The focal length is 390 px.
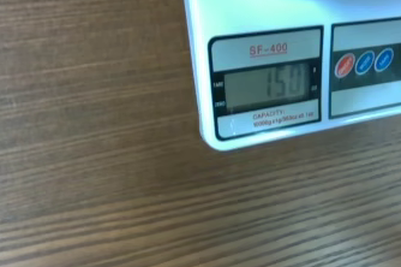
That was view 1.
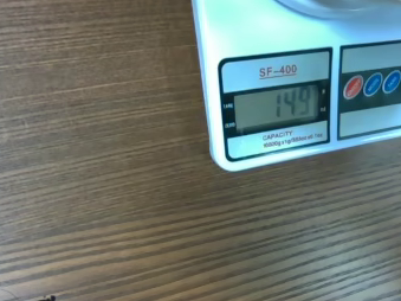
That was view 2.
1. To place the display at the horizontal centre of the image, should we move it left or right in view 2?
left
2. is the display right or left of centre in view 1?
right
